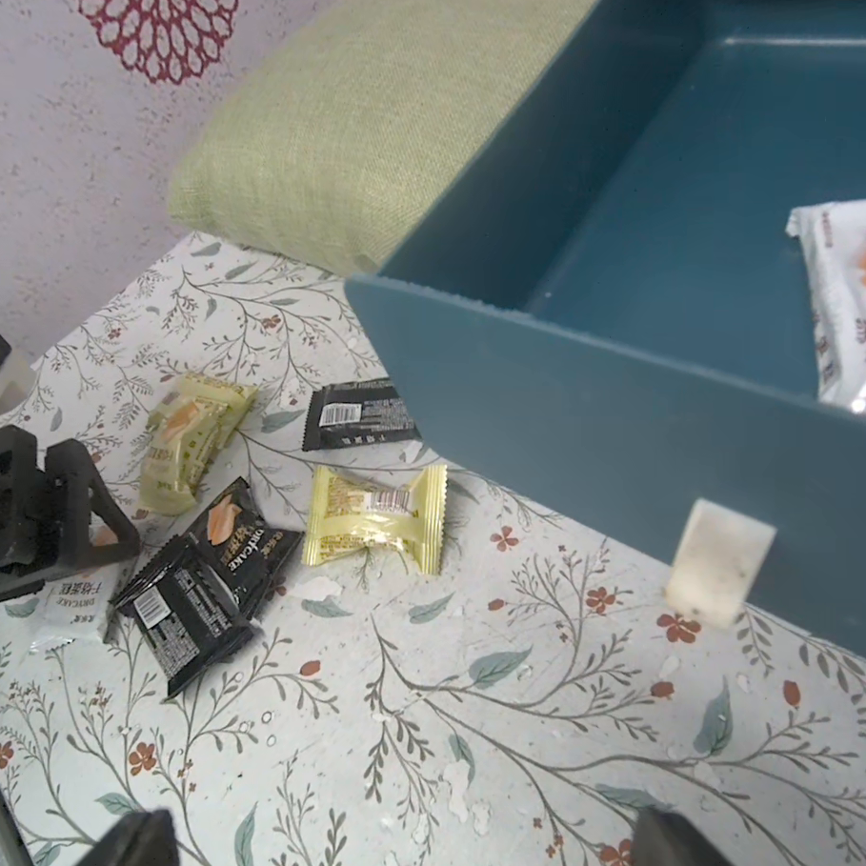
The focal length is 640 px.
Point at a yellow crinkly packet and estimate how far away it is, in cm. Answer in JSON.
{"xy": [361, 513], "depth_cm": 34.3}
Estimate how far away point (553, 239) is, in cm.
20.9
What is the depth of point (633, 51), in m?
0.206
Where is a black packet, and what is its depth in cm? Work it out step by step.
Position in the image: (195, 629)
Endpoints: (144, 637), (220, 584)
Size in pixels = sqrt((220 - 144)^2 + (637 - 584)^2) = 93 px
Physical size: about 4.9 cm
Distance = focal length * physical size / size in pixels = 640 * 4.9 / 93 = 33.7 cm
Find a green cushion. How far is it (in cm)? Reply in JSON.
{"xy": [335, 145], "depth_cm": 39.5}
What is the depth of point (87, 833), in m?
0.318
